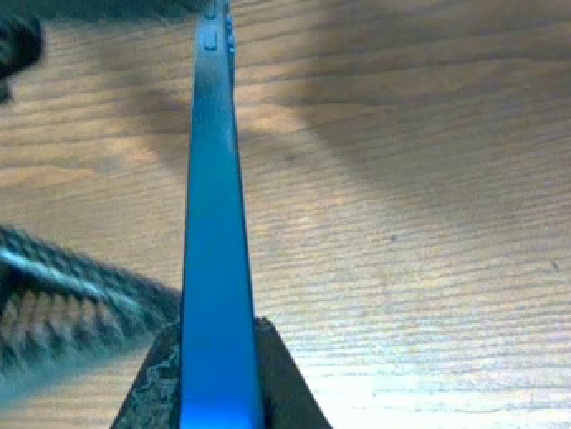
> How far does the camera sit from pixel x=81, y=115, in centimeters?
34.9
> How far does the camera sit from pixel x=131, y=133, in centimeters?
33.9
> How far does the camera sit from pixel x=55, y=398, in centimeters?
31.8
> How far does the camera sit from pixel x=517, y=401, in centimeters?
27.2
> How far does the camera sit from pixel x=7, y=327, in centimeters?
15.5
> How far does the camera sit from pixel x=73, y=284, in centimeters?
16.8
